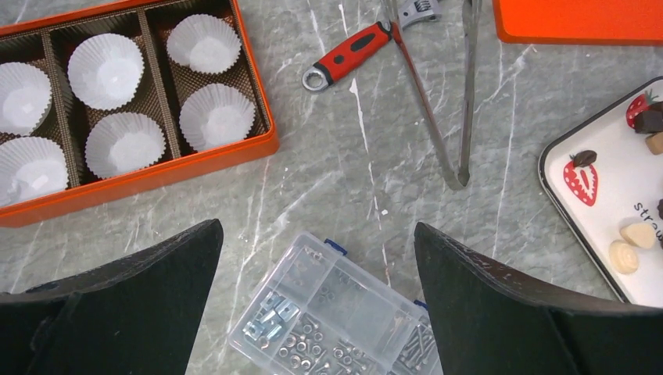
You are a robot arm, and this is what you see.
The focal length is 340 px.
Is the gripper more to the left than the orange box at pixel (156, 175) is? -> no
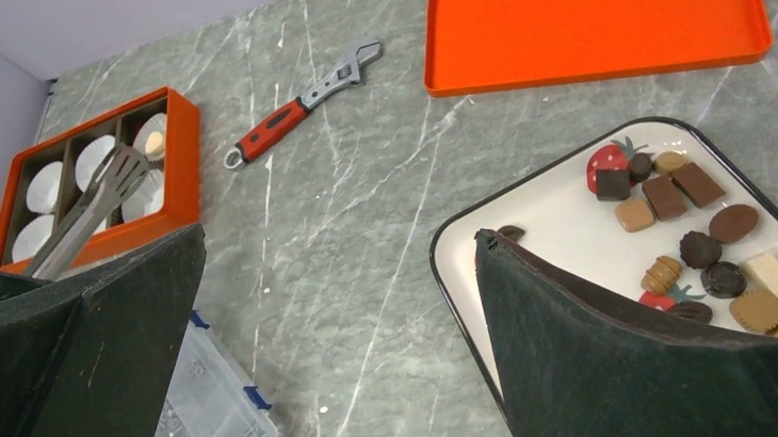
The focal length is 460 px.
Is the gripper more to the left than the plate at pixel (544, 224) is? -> yes
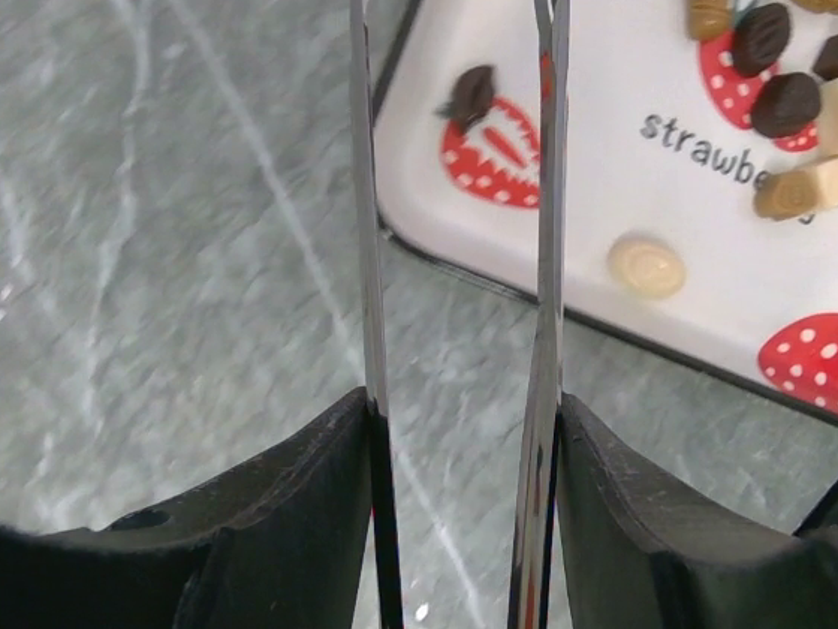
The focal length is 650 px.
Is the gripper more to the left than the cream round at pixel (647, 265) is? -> yes
